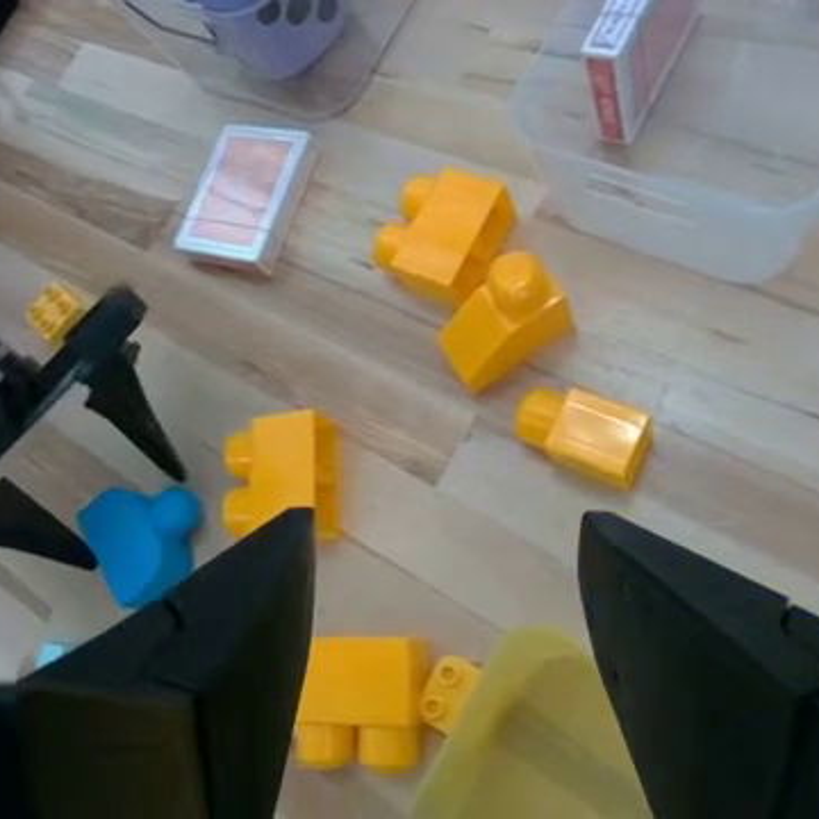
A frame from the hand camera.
To reach the thin blue block at x=139, y=526 from the image centre, should the gripper move away from or towards the image's left edge? Answer: towards
On which side of the thin blue block at x=139, y=526, left or right as the camera sees it, should a brace go so it doesn't tip when the gripper pushes it sideways? Answer: left
